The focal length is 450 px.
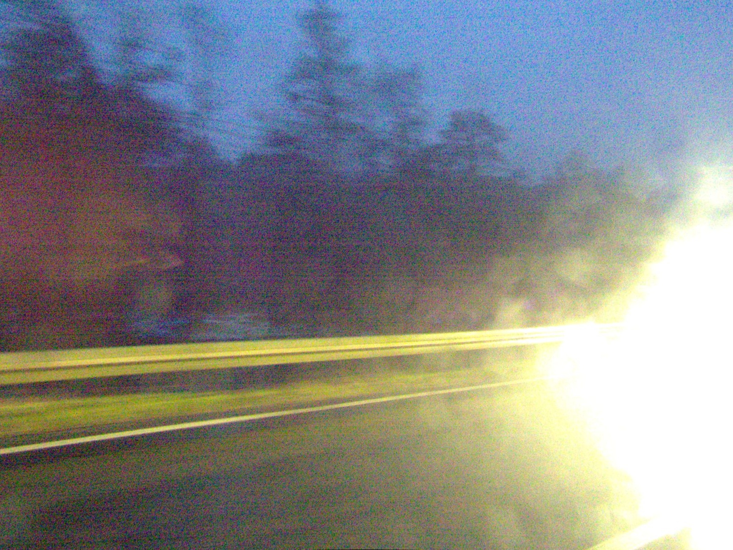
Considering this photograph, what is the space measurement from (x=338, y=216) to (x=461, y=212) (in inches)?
933

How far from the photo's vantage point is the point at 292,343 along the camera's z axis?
6.02 metres

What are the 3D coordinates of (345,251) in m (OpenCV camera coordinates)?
(-1.30, -1.38, 27.74)

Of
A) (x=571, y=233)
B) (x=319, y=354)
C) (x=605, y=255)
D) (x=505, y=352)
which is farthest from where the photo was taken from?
(x=571, y=233)

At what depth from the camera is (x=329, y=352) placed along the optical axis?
20.6 feet

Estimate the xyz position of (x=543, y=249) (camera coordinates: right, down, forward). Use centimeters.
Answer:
(1697, -237, 4320)

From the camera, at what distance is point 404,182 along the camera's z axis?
26.8 m

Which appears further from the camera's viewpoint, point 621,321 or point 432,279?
point 432,279

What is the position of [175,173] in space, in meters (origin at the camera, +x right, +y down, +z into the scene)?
(-11.87, -6.05, 28.09)

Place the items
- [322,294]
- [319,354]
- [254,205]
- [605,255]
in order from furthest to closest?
[605,255], [254,205], [322,294], [319,354]

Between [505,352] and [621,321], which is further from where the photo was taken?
[621,321]

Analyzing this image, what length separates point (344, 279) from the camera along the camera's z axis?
27.5 m

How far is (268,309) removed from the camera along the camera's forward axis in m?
33.5

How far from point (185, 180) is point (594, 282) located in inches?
1714

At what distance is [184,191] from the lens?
2660cm

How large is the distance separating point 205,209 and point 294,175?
33.4 ft

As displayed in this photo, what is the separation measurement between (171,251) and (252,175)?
13.1 m

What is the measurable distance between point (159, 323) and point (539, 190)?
38.7 metres

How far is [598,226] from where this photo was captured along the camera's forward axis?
4299cm

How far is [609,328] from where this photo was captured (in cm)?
965

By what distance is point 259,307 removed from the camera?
111 feet

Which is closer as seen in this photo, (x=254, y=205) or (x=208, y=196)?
(x=254, y=205)

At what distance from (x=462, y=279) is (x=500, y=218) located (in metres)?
6.94
